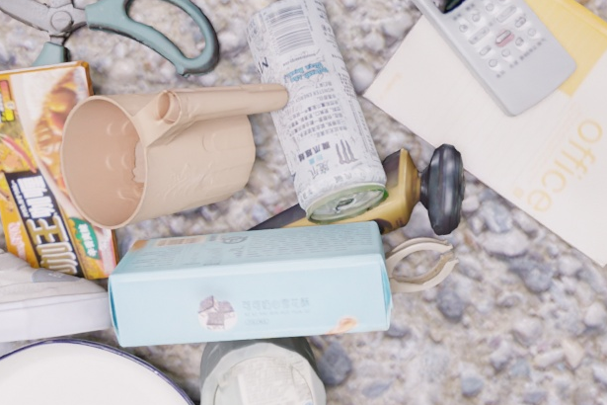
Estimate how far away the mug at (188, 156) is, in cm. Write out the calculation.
Endpoints: (66, 122), (286, 104)
Physical size ≈ 14.3 cm
Size in the image = √((286 - 66)² + (122 - 104)²) = 221 px
Focal length ≈ 910 px
Depth = focal length × physical size / size in the image = 910 × 14.3 / 221 = 58.9 cm
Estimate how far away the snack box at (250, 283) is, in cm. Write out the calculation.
Endpoints: (108, 297), (388, 276)
Physical size ≈ 18.2 cm
Size in the image = √((388 - 108)² + (297 - 276)²) = 281 px
Depth = focal length × physical size / size in the image = 910 × 18.2 / 281 = 58.9 cm
